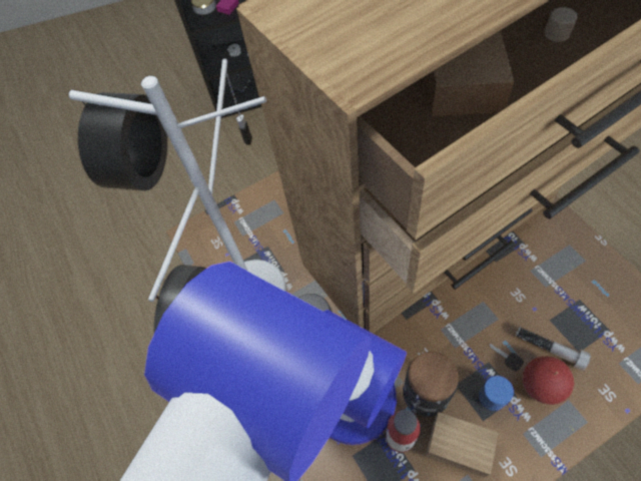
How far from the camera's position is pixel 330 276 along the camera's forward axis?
79.9 centimetres

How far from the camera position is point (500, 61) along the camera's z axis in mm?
500

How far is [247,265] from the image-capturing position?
94.0 centimetres

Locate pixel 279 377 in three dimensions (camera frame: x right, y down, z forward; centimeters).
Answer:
(-2.4, 8.0, 29.6)

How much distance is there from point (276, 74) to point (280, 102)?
4.1 centimetres

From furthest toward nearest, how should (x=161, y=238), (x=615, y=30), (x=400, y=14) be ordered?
(x=161, y=238), (x=615, y=30), (x=400, y=14)

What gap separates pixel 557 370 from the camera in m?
0.750

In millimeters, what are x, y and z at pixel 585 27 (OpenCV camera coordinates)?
(300, -241, 574)

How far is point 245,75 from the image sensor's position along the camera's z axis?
228.4cm

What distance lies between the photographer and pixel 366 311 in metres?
0.781

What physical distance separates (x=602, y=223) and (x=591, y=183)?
1.444 m

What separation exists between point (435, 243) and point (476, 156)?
0.097 m

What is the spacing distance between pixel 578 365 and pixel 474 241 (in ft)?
1.293

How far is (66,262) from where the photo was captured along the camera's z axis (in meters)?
1.906

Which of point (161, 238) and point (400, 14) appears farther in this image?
point (161, 238)

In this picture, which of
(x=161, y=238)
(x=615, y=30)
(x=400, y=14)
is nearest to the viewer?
(x=400, y=14)

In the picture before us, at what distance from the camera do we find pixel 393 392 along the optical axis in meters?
0.785

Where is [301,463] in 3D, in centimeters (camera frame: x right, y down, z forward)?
(-1.2, 14.1, 32.0)

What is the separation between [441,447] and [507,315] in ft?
0.865

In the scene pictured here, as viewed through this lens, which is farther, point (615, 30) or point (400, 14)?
point (615, 30)

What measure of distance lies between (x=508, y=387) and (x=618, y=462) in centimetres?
95.4

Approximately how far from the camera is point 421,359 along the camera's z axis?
724mm
